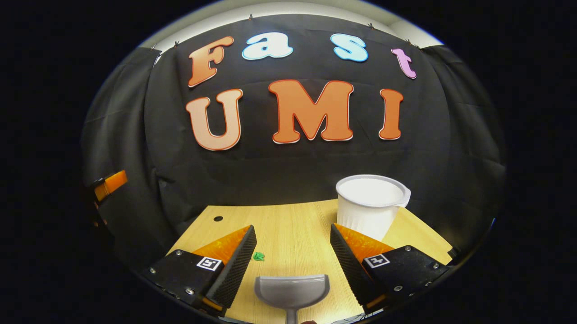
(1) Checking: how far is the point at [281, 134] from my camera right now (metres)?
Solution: 0.606 metres.
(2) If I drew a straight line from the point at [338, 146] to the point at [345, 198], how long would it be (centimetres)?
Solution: 35.9 centimetres.
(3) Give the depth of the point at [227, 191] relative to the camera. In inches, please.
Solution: 27.1 inches.
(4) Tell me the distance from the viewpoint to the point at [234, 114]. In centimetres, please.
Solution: 57.5 centimetres.
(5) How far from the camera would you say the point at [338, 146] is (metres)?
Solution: 0.630 metres.
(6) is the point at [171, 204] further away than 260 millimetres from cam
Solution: Yes.
